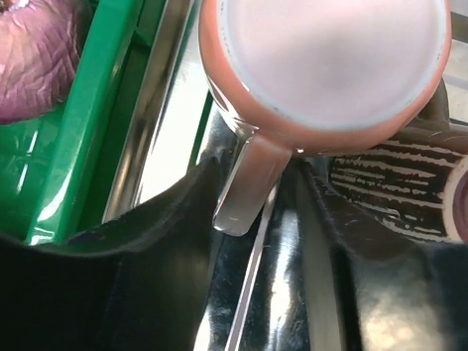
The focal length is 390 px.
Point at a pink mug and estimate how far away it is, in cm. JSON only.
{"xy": [323, 22], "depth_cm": 11.5}
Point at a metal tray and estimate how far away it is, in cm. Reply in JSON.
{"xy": [170, 131], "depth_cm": 19.8}
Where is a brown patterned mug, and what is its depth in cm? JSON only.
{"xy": [452, 189], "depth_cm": 12.0}
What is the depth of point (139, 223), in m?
0.085
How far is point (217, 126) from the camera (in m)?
0.201
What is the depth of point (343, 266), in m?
0.043
